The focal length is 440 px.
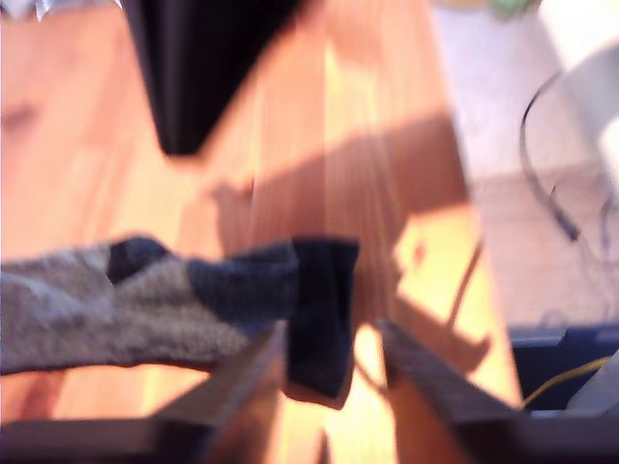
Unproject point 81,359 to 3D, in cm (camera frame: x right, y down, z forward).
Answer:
(-12.6, 6.3, 23.3)

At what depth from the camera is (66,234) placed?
0.289 meters

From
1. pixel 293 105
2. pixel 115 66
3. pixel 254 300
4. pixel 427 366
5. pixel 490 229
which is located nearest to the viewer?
pixel 427 366

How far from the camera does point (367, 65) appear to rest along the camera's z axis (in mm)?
333

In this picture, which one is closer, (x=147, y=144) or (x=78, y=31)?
(x=147, y=144)

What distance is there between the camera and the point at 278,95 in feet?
1.082

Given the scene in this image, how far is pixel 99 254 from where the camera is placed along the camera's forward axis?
0.871 ft

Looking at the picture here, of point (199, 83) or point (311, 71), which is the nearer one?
point (199, 83)

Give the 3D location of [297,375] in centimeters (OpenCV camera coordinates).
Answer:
(-1.1, 6.4, 20.6)

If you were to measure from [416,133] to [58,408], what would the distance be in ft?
0.856

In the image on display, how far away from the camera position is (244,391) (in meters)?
0.091

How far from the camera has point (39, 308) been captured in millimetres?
245

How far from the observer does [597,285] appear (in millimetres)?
1026

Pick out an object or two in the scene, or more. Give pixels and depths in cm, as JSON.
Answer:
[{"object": "dark bin", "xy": [561, 358], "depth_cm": 79.7}]

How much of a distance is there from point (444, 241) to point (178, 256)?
0.510 ft

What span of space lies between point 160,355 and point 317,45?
26.4 cm

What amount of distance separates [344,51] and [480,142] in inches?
42.08

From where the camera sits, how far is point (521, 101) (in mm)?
1353
